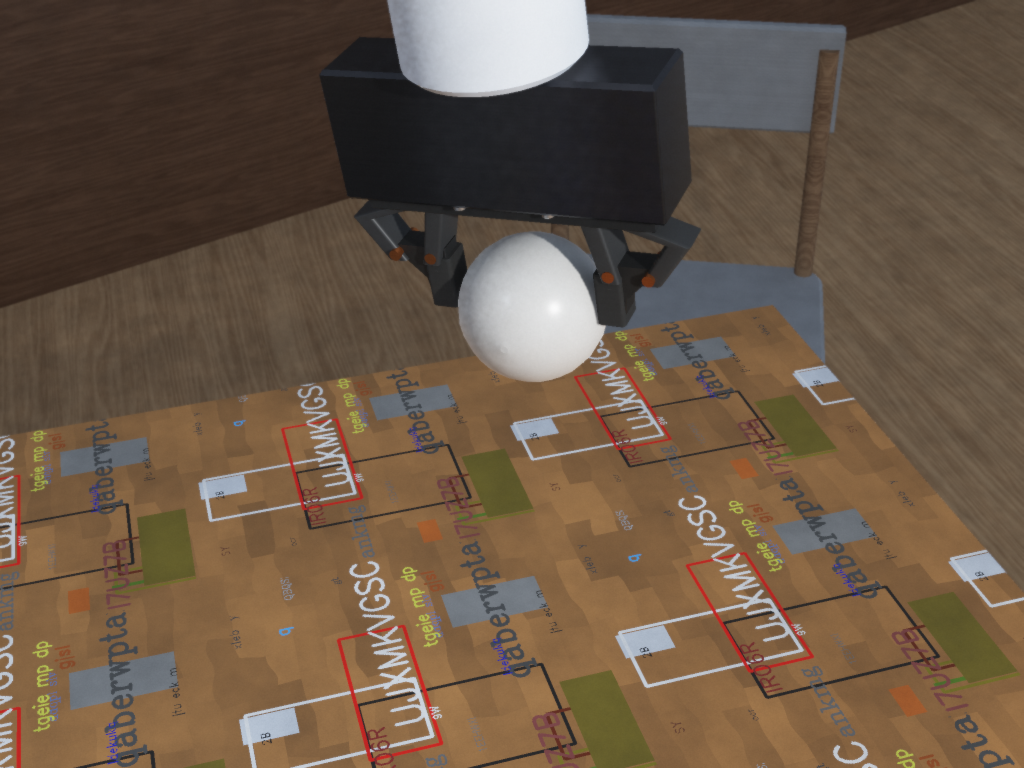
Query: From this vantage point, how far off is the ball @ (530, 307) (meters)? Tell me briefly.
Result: From where the picture was taken, the ball @ (530, 307) is about 0.498 m away.
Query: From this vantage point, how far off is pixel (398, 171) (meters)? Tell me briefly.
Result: From where the picture was taken, pixel (398, 171) is about 0.493 m away.
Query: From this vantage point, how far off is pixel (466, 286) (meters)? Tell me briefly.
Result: From where the picture was taken, pixel (466, 286) is about 0.514 m away.
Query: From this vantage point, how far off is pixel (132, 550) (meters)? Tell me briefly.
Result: From where the picture was taken, pixel (132, 550) is about 0.908 m away.
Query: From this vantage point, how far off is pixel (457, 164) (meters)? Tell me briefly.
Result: From where the picture was taken, pixel (457, 164) is about 0.481 m away.
